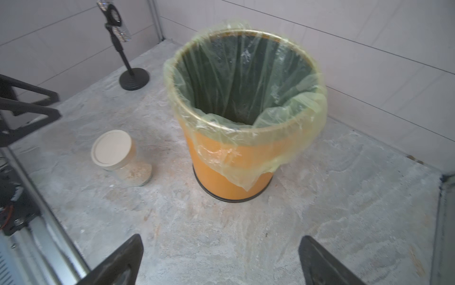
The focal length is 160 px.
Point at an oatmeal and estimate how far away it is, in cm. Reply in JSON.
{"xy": [137, 171], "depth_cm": 37.7}
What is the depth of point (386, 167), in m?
0.453
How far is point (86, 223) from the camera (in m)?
0.390
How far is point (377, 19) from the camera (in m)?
0.364
